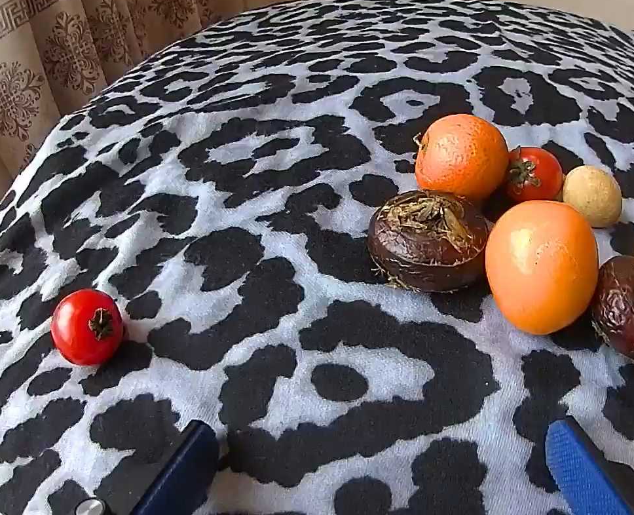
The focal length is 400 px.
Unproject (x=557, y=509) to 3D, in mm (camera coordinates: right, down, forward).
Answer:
(62, 66, 77)

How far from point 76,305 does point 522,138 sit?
21.8 centimetres

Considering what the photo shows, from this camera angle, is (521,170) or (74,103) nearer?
(521,170)

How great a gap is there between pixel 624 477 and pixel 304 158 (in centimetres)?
18.1

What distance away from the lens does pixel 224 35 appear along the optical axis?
0.370 metres

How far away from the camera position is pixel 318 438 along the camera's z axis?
0.104m

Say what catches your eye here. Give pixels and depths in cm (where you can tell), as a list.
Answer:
- lone red fruit [87,327]: 12.3 cm
- curtain [77,19]

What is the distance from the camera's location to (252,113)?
0.223m

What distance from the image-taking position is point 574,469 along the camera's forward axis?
73mm

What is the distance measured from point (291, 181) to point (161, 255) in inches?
2.64

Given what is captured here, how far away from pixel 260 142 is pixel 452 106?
0.357ft

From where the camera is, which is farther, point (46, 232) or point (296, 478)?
point (46, 232)

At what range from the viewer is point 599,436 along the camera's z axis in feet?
0.287

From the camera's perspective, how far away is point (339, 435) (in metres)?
0.104

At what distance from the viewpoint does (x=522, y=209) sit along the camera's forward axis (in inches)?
4.28

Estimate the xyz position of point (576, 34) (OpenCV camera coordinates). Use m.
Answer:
(0.259, -0.252, 0.318)

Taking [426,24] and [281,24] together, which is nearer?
[426,24]

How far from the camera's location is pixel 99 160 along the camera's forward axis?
206mm
